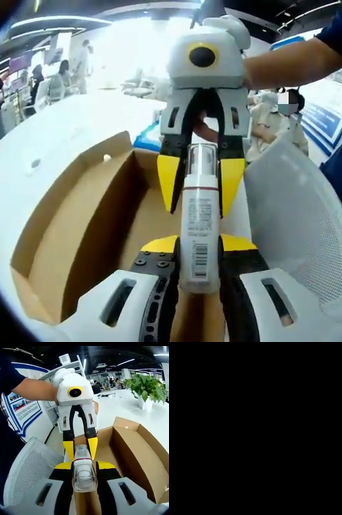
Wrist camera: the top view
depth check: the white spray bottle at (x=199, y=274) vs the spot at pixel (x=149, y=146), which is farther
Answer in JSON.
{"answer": "spot at pixel (x=149, y=146)"}
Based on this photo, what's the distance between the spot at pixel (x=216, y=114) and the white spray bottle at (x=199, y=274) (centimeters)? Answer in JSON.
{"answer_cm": 14.9}
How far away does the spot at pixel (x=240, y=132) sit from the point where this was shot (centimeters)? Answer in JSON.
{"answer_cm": 11.6}
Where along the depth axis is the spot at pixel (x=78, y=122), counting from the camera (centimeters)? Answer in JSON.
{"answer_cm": 53.0}
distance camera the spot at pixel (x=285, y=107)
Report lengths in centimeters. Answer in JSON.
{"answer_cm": 88.2}
